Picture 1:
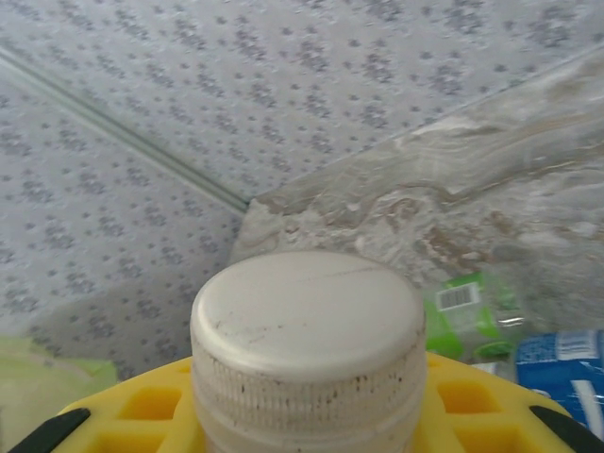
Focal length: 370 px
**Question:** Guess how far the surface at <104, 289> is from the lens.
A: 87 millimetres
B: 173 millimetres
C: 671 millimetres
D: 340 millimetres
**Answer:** C

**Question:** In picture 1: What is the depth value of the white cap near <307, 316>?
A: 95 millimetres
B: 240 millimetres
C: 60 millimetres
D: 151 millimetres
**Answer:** C

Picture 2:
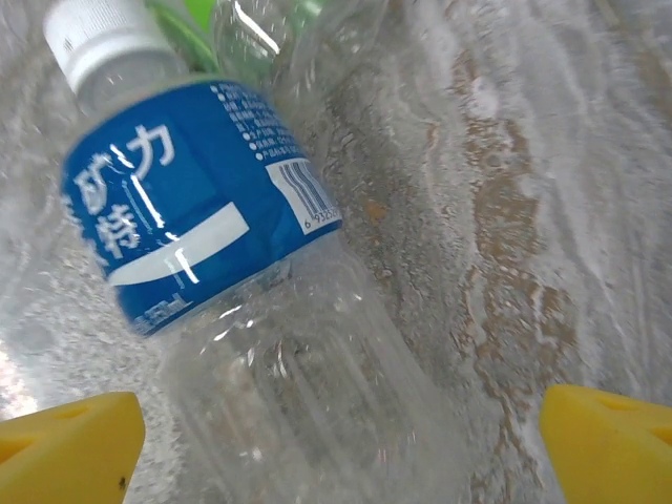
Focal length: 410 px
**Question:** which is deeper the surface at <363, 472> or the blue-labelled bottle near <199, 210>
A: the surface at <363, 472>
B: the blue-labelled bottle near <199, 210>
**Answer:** A

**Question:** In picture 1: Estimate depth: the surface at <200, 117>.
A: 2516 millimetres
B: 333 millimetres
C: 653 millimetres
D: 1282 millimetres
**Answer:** C

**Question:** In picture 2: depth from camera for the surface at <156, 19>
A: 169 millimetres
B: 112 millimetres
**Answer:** B

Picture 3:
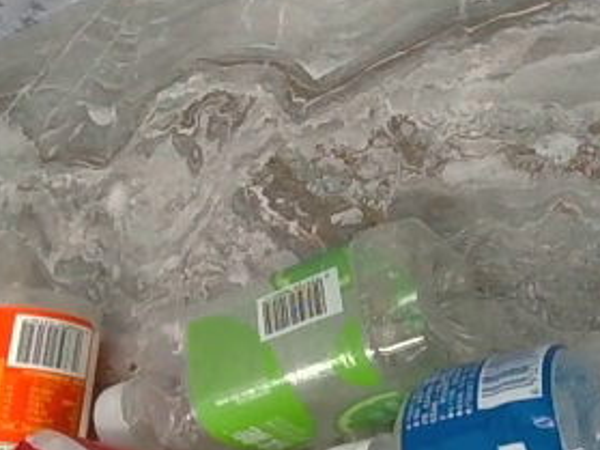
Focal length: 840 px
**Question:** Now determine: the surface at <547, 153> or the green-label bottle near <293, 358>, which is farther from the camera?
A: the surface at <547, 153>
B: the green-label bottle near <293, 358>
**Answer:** A

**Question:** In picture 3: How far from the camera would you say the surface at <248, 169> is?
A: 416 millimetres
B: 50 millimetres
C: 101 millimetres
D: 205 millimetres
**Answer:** A

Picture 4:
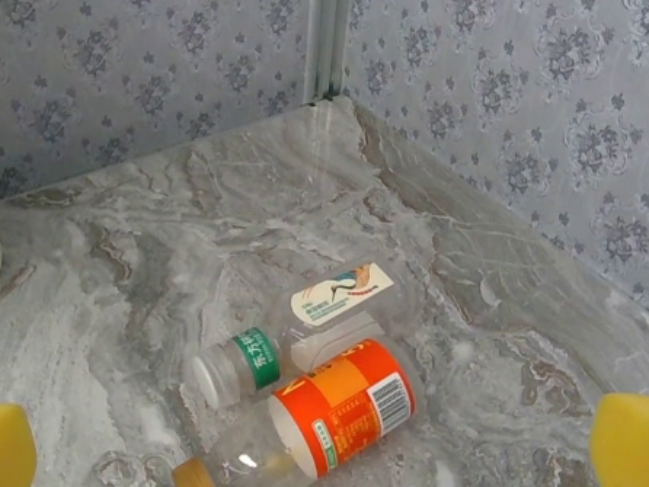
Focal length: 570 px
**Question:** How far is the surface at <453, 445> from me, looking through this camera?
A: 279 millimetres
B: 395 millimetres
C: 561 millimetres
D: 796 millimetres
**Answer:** B

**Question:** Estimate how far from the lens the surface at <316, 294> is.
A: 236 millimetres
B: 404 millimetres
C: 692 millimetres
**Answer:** B

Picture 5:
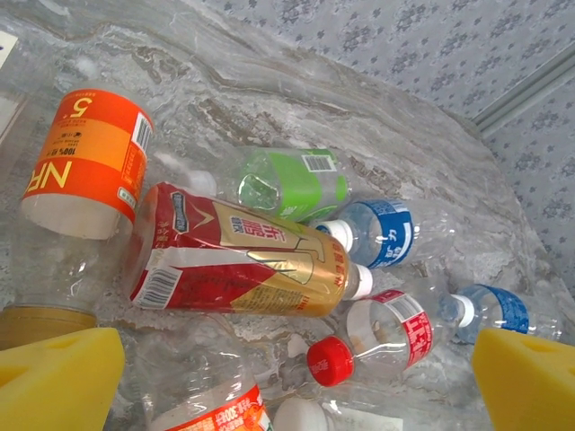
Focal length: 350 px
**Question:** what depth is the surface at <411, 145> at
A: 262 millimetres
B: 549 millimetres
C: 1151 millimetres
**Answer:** B

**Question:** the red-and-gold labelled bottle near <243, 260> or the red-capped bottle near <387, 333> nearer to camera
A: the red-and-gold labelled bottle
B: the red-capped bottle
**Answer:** A

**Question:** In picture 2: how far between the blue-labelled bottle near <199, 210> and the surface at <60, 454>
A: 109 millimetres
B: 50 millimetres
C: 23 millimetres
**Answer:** B

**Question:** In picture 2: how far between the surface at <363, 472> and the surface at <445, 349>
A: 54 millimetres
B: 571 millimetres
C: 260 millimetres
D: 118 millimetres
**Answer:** A

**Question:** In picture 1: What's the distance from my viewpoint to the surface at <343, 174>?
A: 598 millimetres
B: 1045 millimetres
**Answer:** A

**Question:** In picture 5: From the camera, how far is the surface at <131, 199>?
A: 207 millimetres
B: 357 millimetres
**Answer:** A

